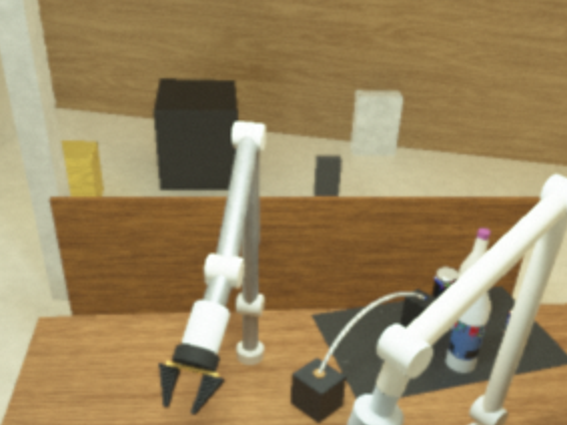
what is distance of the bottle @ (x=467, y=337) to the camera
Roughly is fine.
Approximately 1.6 metres.
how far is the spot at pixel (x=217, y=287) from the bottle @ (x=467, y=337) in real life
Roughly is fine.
Approximately 0.7 metres.
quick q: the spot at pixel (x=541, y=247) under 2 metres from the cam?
Yes.
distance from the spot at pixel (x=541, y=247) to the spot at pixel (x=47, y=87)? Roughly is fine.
Approximately 2.1 metres.
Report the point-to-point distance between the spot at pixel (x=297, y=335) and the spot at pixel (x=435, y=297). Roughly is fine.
Approximately 0.4 metres.
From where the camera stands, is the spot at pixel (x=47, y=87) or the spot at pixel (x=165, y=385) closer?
The spot at pixel (x=165, y=385).
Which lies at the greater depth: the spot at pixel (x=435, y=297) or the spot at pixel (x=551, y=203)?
The spot at pixel (x=435, y=297).
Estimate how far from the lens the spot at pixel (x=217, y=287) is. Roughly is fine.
Approximately 1.1 metres.
